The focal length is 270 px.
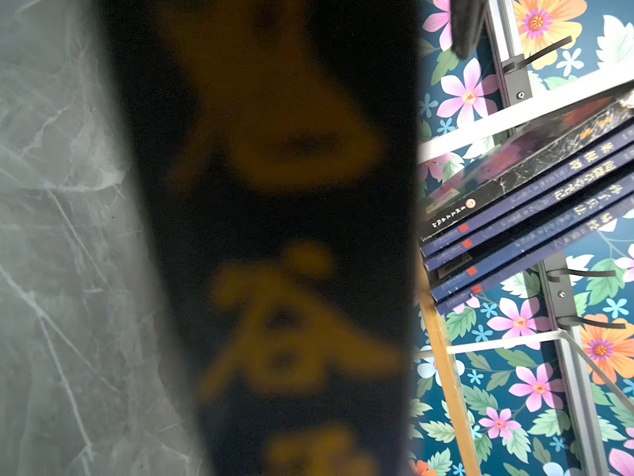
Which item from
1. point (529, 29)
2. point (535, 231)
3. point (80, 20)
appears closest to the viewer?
point (535, 231)

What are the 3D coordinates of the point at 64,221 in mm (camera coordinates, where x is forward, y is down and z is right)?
(187, -11, -164)

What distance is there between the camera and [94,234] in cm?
20.0

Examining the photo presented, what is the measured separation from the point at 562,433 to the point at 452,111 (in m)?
0.59

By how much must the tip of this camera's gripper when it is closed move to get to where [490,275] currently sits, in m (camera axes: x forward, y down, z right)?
(0.089, -0.023, 0.119)

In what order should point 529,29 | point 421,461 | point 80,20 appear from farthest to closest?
point 529,29, point 80,20, point 421,461

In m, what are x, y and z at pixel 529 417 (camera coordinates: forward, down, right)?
(0.489, 0.319, 0.405)

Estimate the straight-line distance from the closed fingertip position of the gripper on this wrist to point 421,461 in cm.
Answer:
3.3

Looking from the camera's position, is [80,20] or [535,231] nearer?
[535,231]

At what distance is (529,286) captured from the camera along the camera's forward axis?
448 mm

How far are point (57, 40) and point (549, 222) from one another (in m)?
0.36

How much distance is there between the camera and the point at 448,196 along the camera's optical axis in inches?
8.47

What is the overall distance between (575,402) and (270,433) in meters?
0.59

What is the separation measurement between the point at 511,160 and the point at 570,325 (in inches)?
14.10

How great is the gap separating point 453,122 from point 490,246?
1.087ft

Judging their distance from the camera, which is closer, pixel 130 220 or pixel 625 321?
pixel 130 220

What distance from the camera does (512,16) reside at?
1.165 feet

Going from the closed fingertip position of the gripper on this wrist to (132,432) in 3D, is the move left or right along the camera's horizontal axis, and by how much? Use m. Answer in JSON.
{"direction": "left", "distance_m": 0.131}

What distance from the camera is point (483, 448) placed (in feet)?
1.74

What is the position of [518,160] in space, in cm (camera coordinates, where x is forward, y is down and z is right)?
(17.5, -5.0, 14.0)

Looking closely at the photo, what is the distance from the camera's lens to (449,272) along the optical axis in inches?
7.73

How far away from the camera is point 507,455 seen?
0.52 metres

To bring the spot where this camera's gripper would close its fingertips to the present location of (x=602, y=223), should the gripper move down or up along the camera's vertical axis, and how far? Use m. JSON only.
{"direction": "up", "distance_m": 0.056}

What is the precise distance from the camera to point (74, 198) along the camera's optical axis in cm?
19.5

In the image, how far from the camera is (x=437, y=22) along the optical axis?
1.360ft

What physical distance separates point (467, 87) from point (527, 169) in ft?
1.09

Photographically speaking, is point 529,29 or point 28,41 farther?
point 529,29
